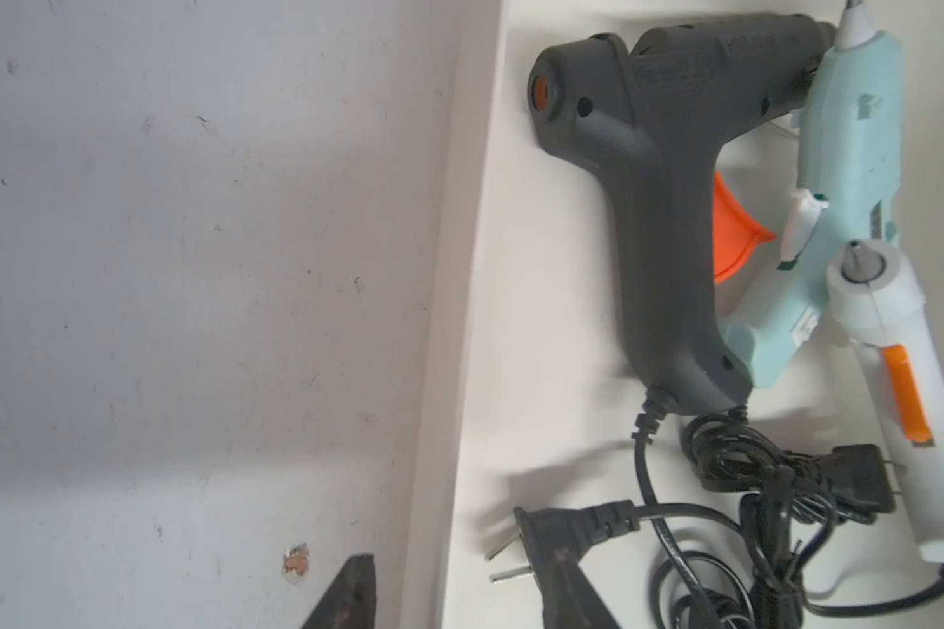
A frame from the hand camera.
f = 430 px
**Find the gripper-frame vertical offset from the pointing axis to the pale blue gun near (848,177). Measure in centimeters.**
5.8 cm up.

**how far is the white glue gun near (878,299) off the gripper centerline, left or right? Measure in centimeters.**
15.3 cm to the right.

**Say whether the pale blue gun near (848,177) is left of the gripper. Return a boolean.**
False

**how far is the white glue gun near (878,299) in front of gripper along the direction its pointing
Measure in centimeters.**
Approximately 6.4 cm.

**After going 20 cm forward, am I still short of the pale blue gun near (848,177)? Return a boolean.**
False

